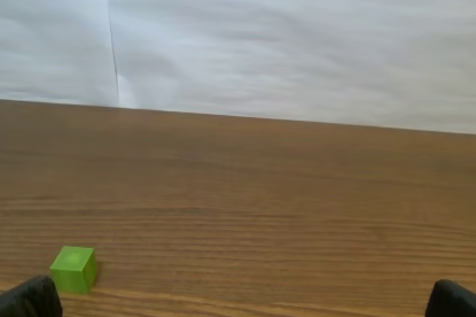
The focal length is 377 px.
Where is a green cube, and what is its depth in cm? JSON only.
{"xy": [74, 268], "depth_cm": 30.1}
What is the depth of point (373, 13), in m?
0.54
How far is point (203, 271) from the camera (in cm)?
34.0
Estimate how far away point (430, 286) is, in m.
0.34
